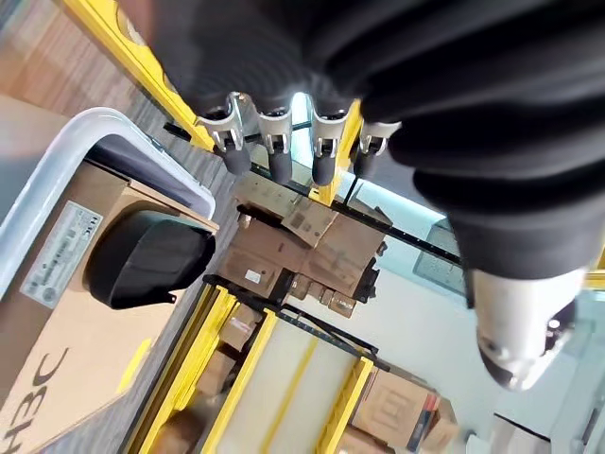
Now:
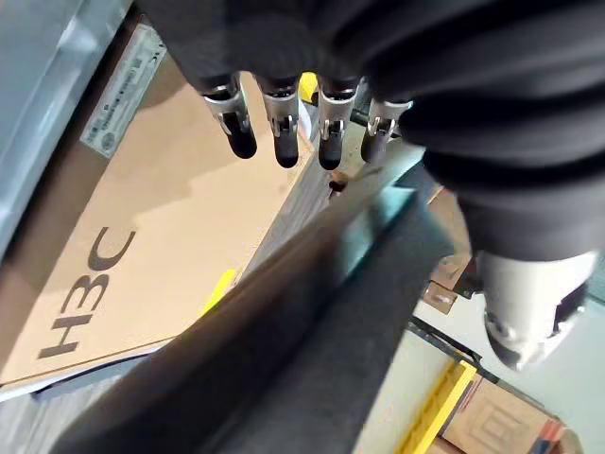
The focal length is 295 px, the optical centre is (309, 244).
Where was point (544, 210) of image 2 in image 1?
on the gripper
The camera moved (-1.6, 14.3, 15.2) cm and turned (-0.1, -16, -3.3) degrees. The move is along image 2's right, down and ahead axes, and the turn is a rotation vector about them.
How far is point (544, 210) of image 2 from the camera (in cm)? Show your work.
Same point in image 1: it moves with the camera, so can't triangulate
Depth by eye ≈ 6.2 cm
